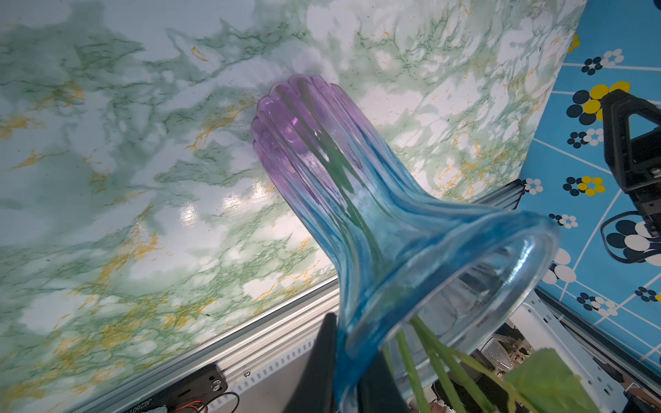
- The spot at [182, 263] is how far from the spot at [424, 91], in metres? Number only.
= 0.365
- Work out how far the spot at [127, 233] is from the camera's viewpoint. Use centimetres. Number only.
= 21.6
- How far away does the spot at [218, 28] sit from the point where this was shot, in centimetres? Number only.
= 18.4
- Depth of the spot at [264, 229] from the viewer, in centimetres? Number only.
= 29.0
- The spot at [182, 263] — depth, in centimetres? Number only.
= 25.6
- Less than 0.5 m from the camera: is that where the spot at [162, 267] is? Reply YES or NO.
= YES
